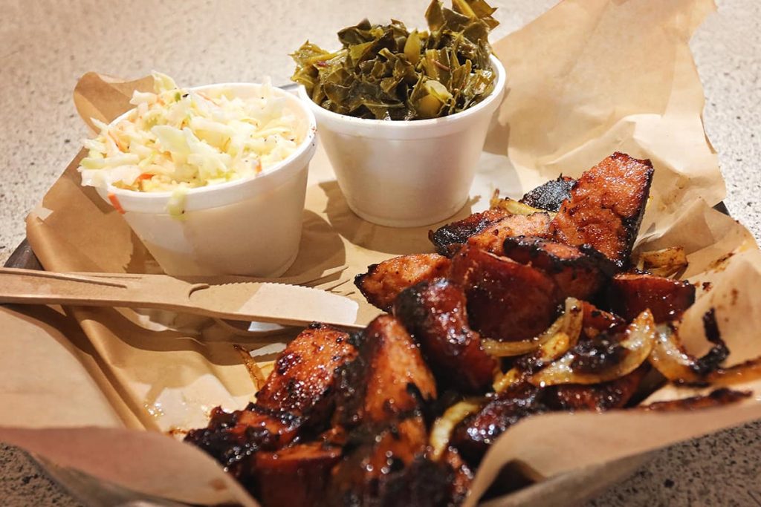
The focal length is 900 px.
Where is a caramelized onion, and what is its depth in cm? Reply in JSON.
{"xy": [606, 374], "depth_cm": 28.0}
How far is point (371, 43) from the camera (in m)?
0.390
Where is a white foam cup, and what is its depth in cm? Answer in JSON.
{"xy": [228, 212], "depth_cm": 35.8}
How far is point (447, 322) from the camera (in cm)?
28.7
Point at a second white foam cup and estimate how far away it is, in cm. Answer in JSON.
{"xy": [407, 160], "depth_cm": 39.3}
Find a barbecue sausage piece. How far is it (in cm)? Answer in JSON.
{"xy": [281, 400], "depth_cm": 29.7}
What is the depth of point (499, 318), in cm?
29.8
